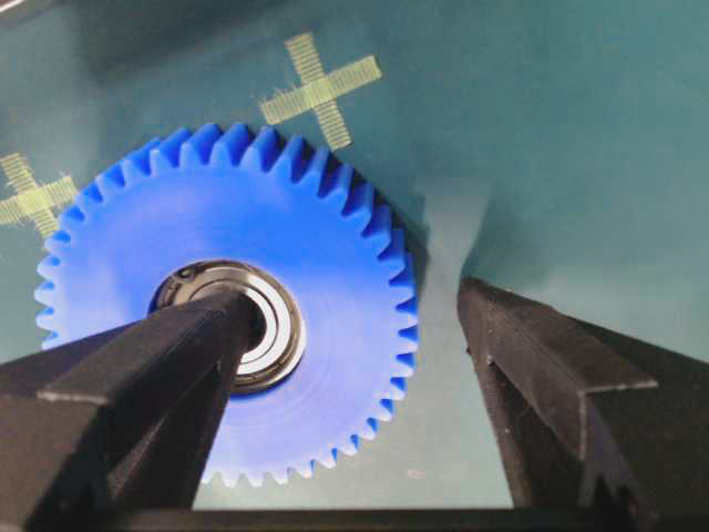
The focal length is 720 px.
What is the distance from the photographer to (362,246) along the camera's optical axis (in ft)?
0.48

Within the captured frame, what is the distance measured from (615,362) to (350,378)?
0.07 meters

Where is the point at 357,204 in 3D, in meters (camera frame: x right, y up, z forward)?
(0.001, 0.015, 0.149)

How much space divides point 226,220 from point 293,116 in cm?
2.8

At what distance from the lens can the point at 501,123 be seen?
0.15 m

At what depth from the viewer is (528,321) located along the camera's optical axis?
0.12 m

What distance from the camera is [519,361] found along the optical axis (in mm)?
124

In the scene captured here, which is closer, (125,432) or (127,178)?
(125,432)

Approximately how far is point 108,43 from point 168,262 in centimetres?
4.8

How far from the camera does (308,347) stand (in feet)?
0.52

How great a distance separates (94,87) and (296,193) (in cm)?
5.1

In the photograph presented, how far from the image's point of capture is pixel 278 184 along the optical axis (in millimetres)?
143

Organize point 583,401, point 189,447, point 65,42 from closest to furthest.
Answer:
point 583,401, point 189,447, point 65,42

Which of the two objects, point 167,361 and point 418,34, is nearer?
point 167,361

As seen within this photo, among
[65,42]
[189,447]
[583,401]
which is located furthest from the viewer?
[65,42]

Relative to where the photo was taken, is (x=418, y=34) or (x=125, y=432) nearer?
(x=125, y=432)

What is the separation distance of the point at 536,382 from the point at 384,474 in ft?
0.29

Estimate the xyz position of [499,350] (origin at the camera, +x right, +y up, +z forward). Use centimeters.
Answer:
(2.8, -1.4, 13.6)

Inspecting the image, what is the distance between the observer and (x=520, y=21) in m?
0.15

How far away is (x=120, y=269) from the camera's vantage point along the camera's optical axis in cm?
15.2

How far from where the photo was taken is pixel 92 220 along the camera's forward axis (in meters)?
0.15

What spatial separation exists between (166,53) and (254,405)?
0.08 meters

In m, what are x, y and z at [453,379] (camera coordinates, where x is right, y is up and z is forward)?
(0.026, -0.026, 0.180)
